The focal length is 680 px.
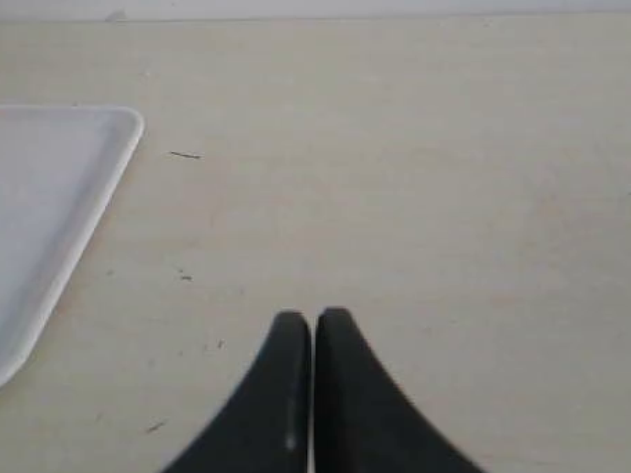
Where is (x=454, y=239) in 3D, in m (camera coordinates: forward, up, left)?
(0.358, -0.002, -0.073)

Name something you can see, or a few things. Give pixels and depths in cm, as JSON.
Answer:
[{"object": "tray", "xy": [38, 288], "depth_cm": 34.1}]

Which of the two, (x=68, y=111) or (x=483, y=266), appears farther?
(x=68, y=111)

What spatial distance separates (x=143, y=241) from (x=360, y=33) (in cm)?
28.2

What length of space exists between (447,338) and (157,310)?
5.33 inches

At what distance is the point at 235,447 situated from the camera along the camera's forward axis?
7.8 centimetres

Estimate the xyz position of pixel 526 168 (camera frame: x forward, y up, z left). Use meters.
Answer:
(0.404, 0.041, -0.125)

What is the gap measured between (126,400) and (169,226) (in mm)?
111

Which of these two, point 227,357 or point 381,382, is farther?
point 227,357

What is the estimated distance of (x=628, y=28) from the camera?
1.774 feet

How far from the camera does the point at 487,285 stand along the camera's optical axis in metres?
0.333

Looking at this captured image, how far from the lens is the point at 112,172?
1.346 feet

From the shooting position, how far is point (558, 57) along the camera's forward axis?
508 millimetres

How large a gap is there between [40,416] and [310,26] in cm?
38.9

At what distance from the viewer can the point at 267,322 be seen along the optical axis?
12.59 inches

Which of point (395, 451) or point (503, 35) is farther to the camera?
point (503, 35)

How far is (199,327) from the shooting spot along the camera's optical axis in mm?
319

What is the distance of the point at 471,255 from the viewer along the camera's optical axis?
13.73 inches
